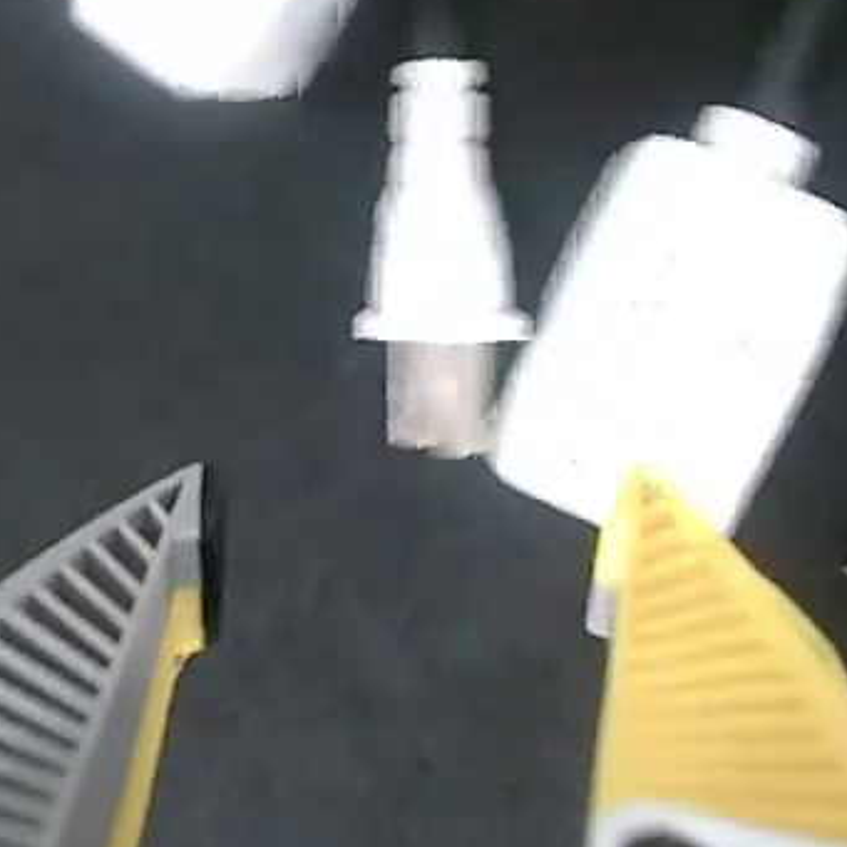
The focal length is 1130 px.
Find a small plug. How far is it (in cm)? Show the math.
Location: (438, 314)
Opposite edges: (423, 449), (481, 66)
Apparent span = √((481 - 423)² + (449 - 66)²) = 387 px
Actual span ≈ 5.4 cm
Distance = focal length · actual span / apparent span = 1130 · 5.4 / 387 = 15.8 cm
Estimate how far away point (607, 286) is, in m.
0.14
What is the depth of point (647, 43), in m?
0.15
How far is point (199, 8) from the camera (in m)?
0.14
